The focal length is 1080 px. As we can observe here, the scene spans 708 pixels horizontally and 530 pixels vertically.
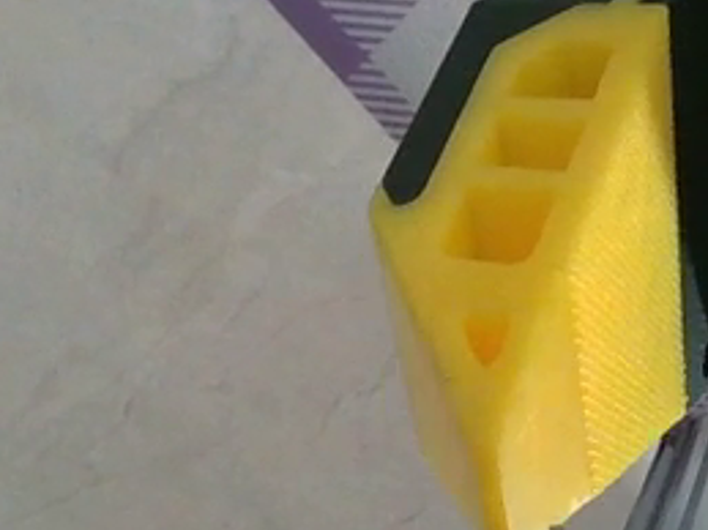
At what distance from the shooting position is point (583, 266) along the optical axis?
0.11 m

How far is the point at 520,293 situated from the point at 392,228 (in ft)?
0.06

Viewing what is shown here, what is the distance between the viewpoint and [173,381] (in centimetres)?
49.3

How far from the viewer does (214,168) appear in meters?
0.59

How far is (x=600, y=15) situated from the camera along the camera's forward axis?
0.13 meters

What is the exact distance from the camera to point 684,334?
5.55 inches

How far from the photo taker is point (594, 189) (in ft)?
0.36

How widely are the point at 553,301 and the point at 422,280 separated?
0.046 feet

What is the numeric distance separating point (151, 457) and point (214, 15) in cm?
30.7

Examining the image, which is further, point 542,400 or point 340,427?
point 340,427

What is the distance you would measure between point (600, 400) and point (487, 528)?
1.00 inches

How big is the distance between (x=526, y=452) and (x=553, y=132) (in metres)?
0.04

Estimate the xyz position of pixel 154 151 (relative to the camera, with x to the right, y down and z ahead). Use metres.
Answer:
(-0.097, -0.055, 0.574)

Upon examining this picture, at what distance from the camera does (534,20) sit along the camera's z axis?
13.0 cm

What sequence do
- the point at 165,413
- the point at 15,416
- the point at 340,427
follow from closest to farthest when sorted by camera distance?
the point at 15,416 < the point at 165,413 < the point at 340,427

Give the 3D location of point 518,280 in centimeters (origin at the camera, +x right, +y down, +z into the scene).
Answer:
(1.6, 0.1, 10.4)

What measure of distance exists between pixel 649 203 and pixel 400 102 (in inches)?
26.47

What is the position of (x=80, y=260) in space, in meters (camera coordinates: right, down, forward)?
(-0.117, 0.000, 0.502)

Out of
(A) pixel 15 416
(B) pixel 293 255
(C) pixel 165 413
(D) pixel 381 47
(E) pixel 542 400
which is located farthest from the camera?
(D) pixel 381 47

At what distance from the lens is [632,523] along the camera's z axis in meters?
0.64

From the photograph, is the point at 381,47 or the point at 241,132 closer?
the point at 241,132

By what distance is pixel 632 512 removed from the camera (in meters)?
0.64

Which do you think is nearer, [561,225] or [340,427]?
[561,225]
